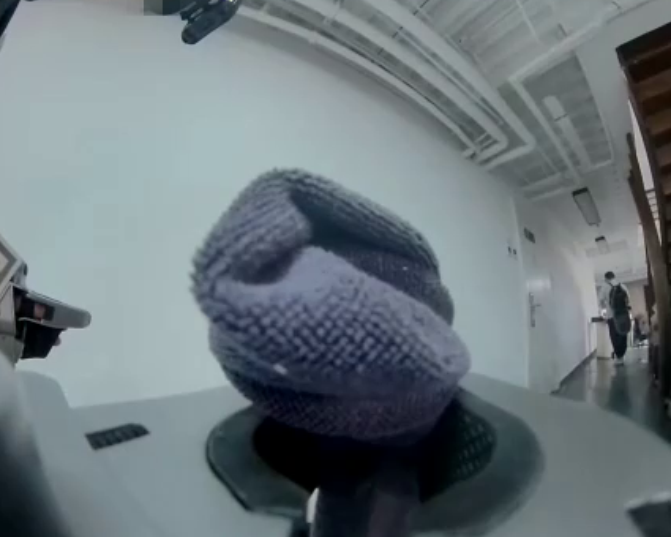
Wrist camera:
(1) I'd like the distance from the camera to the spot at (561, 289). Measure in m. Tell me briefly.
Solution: Its depth is about 2.38 m.
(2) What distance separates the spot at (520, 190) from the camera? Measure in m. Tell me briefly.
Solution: Its depth is about 2.12 m.
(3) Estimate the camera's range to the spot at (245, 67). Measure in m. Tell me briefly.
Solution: 0.94 m from the camera.
